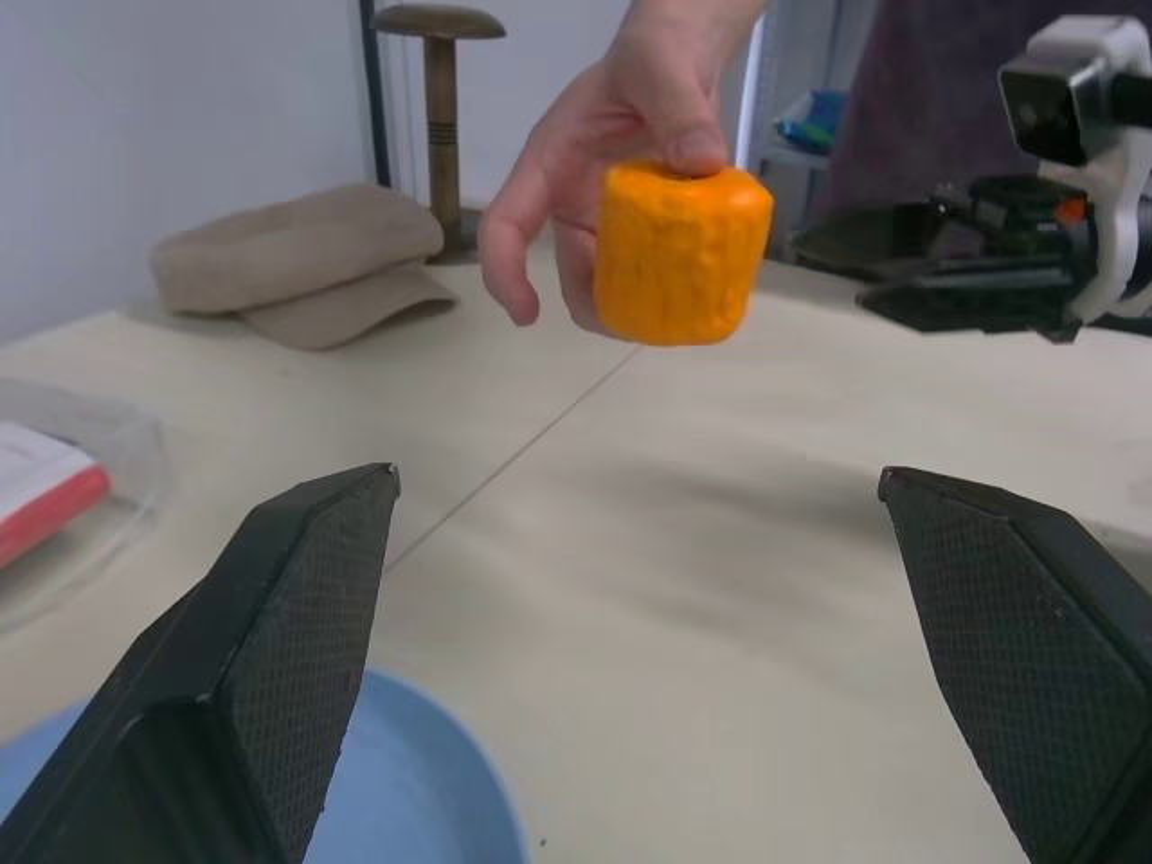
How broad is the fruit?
5.3 centimetres.
